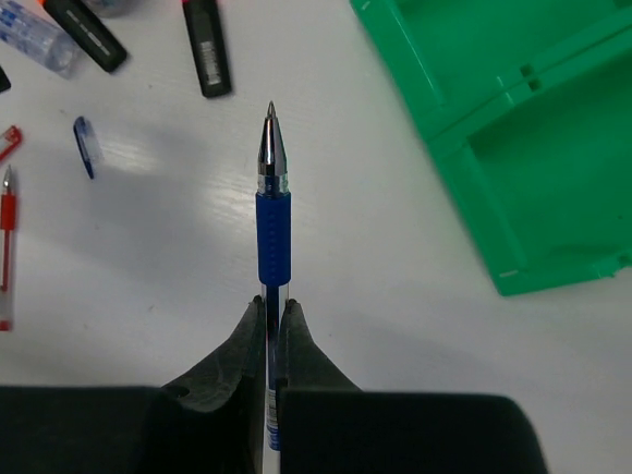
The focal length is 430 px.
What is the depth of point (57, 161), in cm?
35.0
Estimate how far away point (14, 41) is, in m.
0.330
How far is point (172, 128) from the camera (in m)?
0.341
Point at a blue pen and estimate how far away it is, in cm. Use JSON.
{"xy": [272, 187], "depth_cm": 12.2}
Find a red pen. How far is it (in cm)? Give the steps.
Pixel: (8, 201)
Opposite edges: (4, 330), (9, 166)
Span in the image = sqrt((9 - 4)^2 + (330 - 166)^2) = 164 px
Physical span ≈ 13.7 cm
Depth = focal length * physical span / span in the image = 430 * 13.7 / 164 = 35.9 cm
